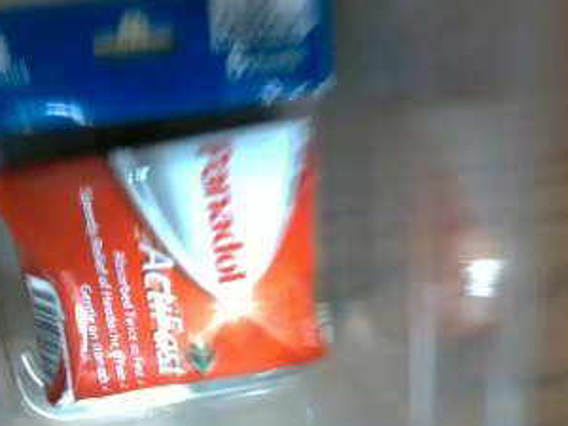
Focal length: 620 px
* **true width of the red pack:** 8 cm
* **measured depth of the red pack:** 16 cm
